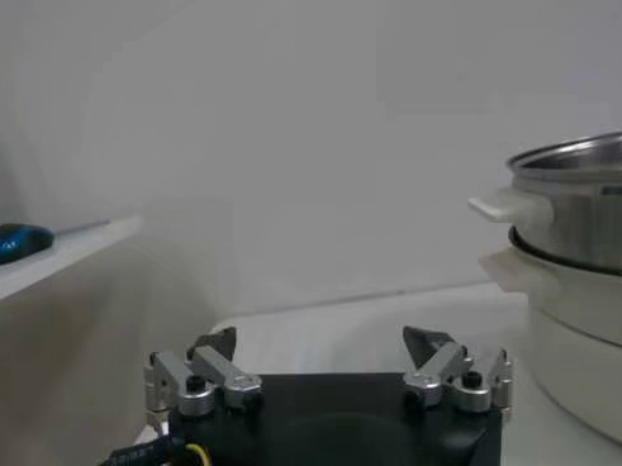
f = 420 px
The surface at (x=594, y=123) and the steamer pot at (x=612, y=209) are 438 millimeters apart.
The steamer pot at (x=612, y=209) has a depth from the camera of 282 millimeters.
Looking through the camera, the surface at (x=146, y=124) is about 687 millimeters away.
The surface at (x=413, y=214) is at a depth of 683 millimeters.
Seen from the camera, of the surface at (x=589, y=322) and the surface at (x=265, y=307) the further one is the surface at (x=265, y=307).
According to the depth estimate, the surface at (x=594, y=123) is 632 millimeters from the camera.
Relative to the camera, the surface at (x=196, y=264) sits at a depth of 731 millimeters.
